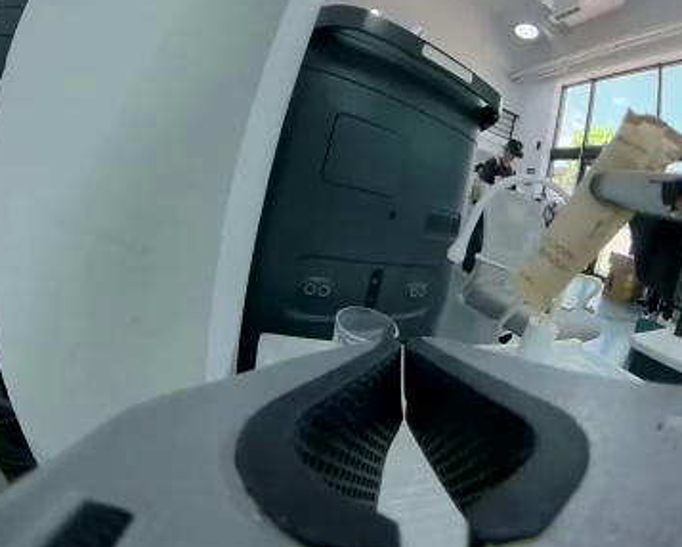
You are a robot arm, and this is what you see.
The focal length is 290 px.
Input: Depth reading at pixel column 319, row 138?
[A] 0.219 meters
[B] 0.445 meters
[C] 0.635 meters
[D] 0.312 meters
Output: B
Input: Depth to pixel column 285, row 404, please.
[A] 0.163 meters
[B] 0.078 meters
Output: B
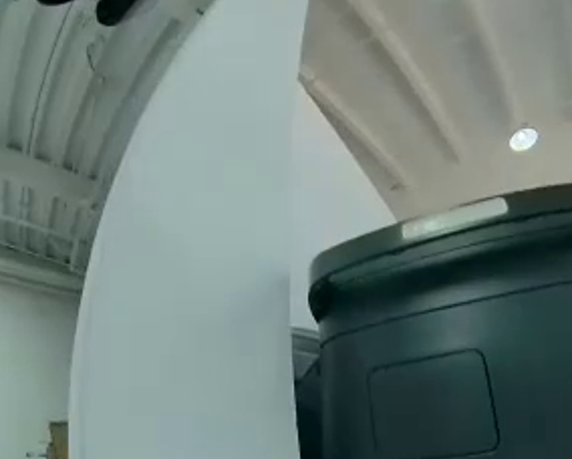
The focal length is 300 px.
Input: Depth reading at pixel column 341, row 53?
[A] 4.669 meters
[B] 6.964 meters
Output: A
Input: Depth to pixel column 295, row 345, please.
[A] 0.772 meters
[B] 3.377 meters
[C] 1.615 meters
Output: A
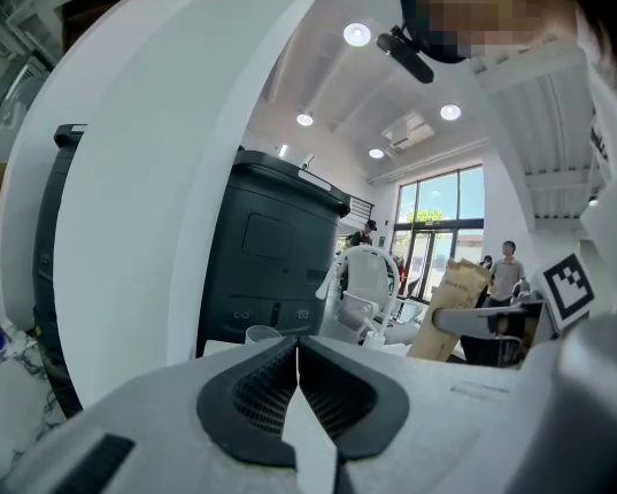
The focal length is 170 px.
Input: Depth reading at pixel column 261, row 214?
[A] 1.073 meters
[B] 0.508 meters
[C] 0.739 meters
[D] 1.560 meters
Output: B
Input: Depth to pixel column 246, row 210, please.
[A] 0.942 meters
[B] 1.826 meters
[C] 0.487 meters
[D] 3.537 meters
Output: C
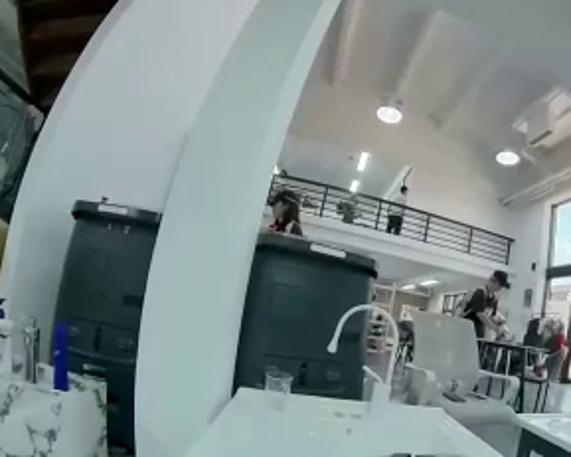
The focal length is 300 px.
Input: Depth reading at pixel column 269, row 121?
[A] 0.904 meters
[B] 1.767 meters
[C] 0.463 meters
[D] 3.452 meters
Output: A
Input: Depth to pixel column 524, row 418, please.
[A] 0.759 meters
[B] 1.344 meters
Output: A
